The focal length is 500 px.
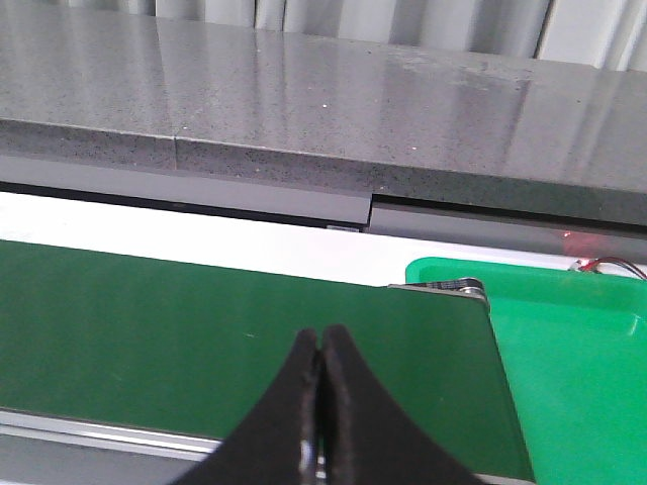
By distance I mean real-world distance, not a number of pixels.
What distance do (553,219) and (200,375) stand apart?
449 mm

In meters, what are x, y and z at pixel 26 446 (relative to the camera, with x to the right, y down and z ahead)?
(-0.169, 0.124, 0.289)

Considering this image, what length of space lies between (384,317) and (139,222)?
332 mm

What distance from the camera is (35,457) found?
0.965 feet

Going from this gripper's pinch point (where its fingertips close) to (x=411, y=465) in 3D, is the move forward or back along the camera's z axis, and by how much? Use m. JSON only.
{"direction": "back", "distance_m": 0.053}

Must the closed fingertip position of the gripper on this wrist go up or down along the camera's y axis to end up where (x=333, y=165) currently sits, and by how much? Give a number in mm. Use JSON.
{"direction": "up", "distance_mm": 104}

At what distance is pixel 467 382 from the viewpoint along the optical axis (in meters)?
0.32

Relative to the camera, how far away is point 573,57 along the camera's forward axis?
104.5cm

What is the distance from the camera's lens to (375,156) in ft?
1.81

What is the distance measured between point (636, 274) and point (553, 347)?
0.18 metres

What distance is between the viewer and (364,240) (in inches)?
22.71

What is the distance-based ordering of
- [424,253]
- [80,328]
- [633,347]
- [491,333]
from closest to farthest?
[80,328] → [491,333] → [633,347] → [424,253]

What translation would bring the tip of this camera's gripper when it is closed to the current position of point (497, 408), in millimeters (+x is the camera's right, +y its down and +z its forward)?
(105, 76, 189)

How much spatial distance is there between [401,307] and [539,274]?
7.93 inches

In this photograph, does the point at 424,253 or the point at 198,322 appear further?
the point at 424,253

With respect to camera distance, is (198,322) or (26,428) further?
(198,322)

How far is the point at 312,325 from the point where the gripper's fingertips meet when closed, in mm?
236

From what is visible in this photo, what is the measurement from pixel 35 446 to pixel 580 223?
561 mm

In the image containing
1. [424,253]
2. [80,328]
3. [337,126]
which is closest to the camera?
[80,328]

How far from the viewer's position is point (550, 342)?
1.507ft

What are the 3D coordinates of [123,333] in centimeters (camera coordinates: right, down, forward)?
(-12.9, 6.8, 32.8)

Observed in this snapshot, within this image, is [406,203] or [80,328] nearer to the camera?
[80,328]

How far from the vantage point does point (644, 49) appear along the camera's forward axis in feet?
3.38

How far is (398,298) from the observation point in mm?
383

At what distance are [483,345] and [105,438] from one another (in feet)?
0.81

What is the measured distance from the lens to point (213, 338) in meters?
0.33

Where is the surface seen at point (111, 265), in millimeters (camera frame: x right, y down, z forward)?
(-161, 27, 386)
